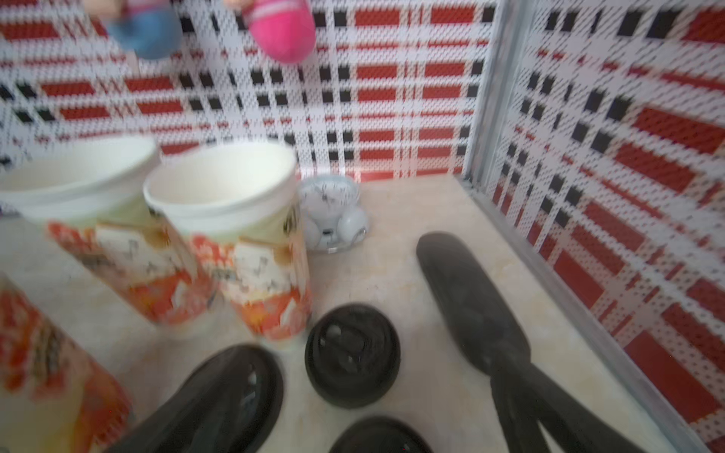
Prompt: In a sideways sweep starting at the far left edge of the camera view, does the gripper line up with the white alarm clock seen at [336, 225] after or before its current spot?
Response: before

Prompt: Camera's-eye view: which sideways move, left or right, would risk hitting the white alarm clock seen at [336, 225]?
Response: left

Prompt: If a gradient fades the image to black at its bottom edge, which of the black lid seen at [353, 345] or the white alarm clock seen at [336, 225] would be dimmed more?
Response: the black lid

